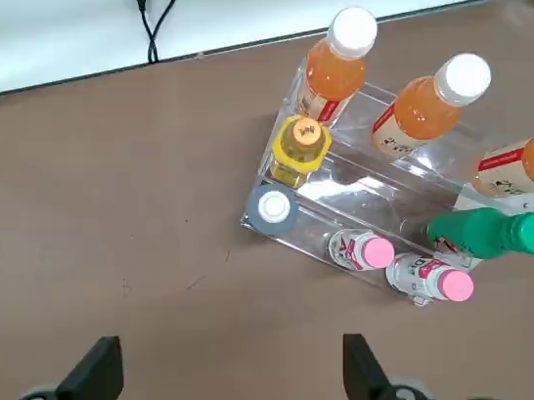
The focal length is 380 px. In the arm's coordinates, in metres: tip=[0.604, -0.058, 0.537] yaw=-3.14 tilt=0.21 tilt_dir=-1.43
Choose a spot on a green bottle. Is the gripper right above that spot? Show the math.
Green bottle: at (482, 233)
Spot straight below the gripper: (262, 262)
Offset right in the picture ≈ 0.272 m
Offset up in the picture ≈ 0.046 m
Picture right, in the arm's axes = (cos(yaw), sin(yaw)) = (cos(-3.14), sin(-3.14)) = (-1.000, -0.002)
Picture up, in the arm's axes = (-sin(yaw), cos(yaw)) = (0.002, -1.000)
Move = offset right * picture right + offset up * picture up = 0.272 * (-1.000, -0.002) + 0.046 * (0.002, -1.000) = (-0.272, -0.047) m
Goal = tip + move = (0.604, -0.058) + (-0.272, -0.047) = (0.332, -0.105) m
Length of the move = sqrt((-0.272)^2 + (-0.047)^2) = 0.276 m
Lined up (within 0.02 m)? 0.276 >= 0.02, so no
